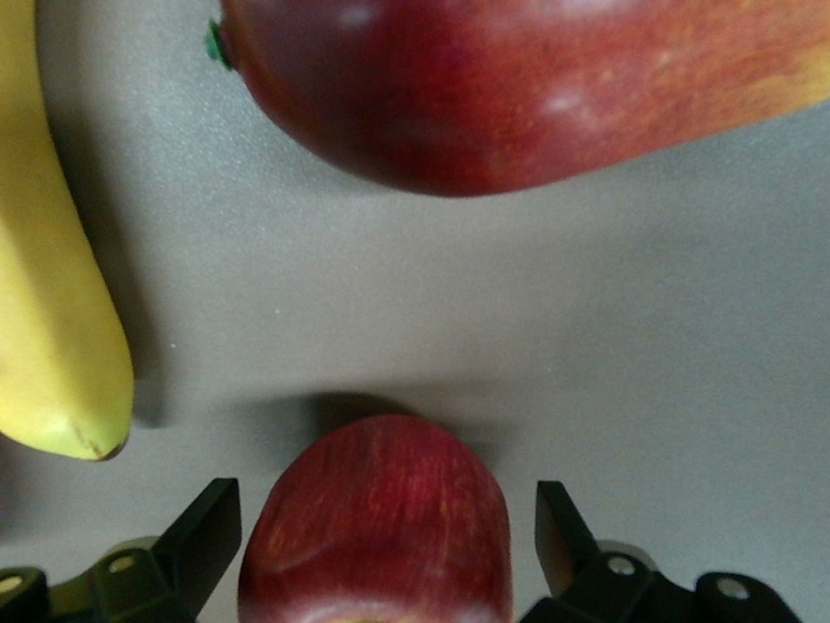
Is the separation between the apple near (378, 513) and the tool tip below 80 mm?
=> Yes
